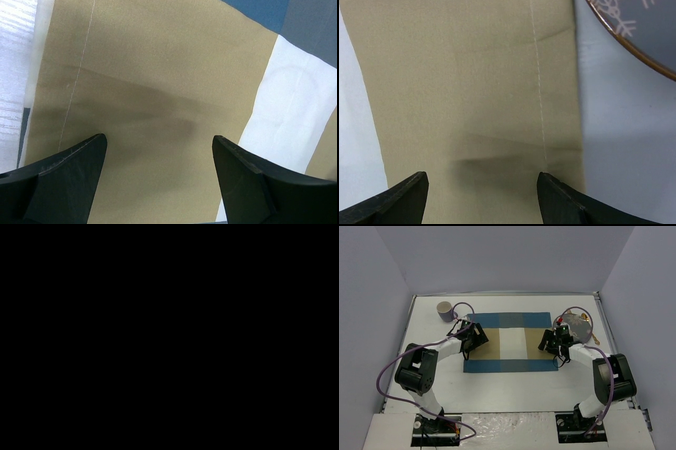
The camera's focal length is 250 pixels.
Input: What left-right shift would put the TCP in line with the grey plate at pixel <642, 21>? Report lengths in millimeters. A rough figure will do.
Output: right 71 mm
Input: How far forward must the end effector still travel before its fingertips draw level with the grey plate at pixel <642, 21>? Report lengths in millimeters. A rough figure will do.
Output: 28 mm
